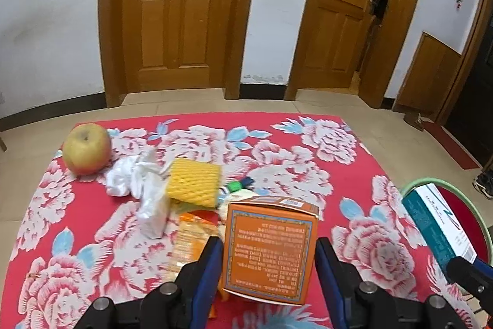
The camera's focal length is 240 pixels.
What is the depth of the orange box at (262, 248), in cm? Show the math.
Real size ≈ 4.2 cm
Edge pixels: (224, 244), (314, 254)
Size in the image = √((314 − 224)² + (254 − 244)²) = 91 px
Distance = focal length × real size ÷ size in the image = 240 × 4.2 ÷ 91 = 11.1 cm
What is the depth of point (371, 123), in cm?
178.8
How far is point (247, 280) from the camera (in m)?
0.107
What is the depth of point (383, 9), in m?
1.713
